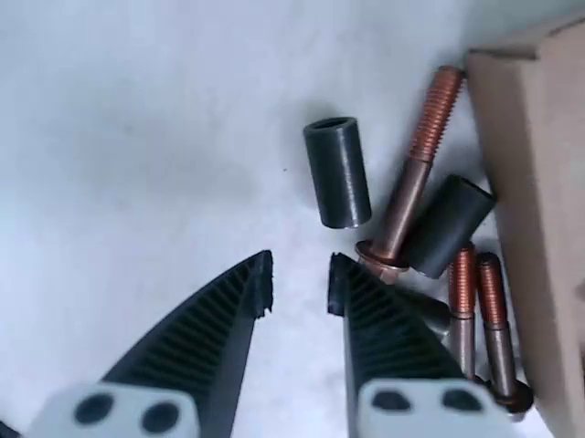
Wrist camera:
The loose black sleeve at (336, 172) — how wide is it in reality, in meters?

0.02 meters

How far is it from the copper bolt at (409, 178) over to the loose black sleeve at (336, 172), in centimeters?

3 centimeters

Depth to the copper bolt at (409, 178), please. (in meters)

0.14 meters

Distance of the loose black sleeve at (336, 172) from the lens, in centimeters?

14 centimeters

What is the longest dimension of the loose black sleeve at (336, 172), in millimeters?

37 millimeters

